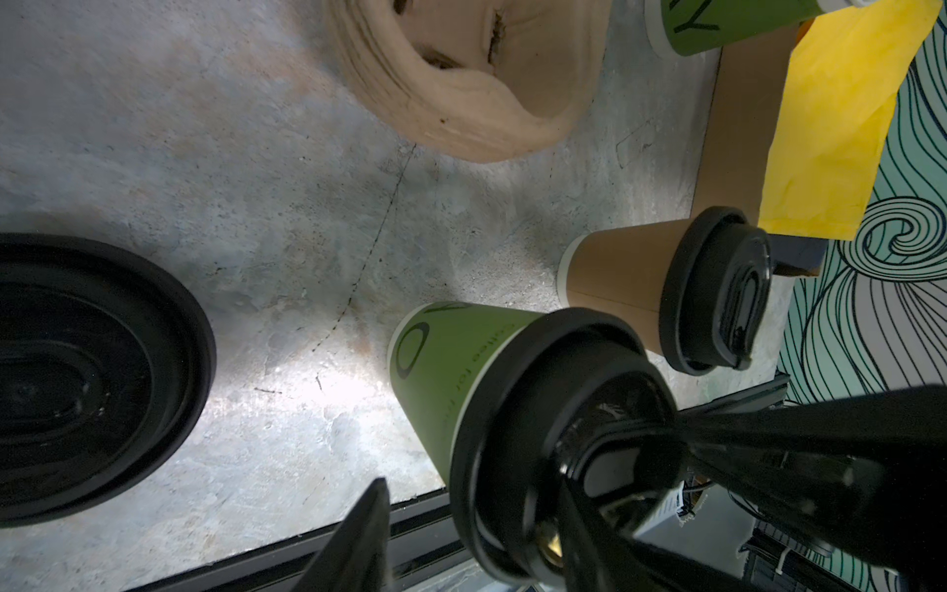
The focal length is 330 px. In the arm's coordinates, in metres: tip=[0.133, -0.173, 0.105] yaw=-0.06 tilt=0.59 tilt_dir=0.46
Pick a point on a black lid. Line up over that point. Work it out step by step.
Black lid: pixel (715, 294)
Spot straight below the gripper: (463, 496)
Error right in the image ~ 0.139 m
Error up in the image ~ 0.042 m
Image right, in the arm's axes = (cos(yaw), sin(yaw)) = (cos(-0.06), sin(-0.06)) = (0.998, -0.060)
Image up, in the arm's axes = (-sin(yaw), cos(yaw)) = (0.060, 0.998)
Move = error right * image right + error up * image up = 0.139 * (0.998, -0.060) + 0.042 * (0.060, 0.998) = (0.141, 0.034) m
Goal = tip + move = (0.133, -0.173) + (0.141, 0.034) = (0.274, -0.139) m
Distance to move = sqrt(0.141**2 + 0.034**2) = 0.145 m
Lined up to begin with (within 0.02 m)? 0.145 >= 0.02, so no
